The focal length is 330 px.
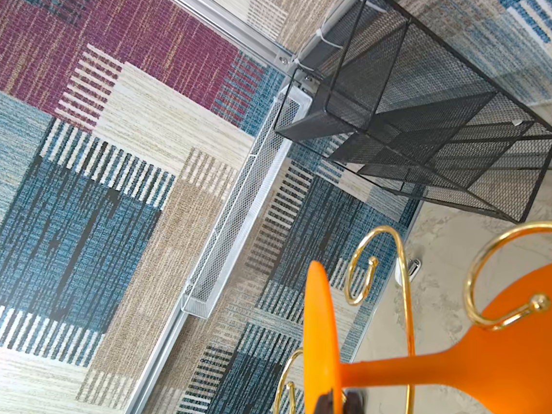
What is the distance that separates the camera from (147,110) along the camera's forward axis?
0.697 metres

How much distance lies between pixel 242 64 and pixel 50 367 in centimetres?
67.0

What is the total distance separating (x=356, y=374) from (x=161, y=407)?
78.6cm

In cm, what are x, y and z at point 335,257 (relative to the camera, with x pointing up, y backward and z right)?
(-11.7, -79.1, 15.3)

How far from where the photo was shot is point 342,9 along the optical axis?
368mm

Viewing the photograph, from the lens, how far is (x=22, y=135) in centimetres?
66.7

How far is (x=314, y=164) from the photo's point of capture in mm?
762

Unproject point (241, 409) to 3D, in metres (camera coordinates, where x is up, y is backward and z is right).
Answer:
(-0.455, -0.784, -0.076)

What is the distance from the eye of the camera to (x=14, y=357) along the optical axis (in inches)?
27.17

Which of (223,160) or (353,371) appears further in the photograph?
(223,160)

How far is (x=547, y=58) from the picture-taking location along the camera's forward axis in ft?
1.089

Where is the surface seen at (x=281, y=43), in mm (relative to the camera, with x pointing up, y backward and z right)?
(299, -672, 20)

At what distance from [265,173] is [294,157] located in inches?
3.95

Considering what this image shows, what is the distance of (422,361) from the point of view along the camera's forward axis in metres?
0.105

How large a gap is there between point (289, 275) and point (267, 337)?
0.485 feet

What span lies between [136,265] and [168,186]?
0.160 meters

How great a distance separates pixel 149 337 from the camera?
0.732m

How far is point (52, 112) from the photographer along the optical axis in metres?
0.672

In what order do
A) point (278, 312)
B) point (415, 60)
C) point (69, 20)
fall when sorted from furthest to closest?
1. point (278, 312)
2. point (69, 20)
3. point (415, 60)

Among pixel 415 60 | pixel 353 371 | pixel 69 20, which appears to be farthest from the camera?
pixel 69 20

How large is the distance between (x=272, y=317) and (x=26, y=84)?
0.610 meters

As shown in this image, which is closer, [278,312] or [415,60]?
[415,60]

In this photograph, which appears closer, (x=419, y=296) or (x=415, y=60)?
(x=415, y=60)
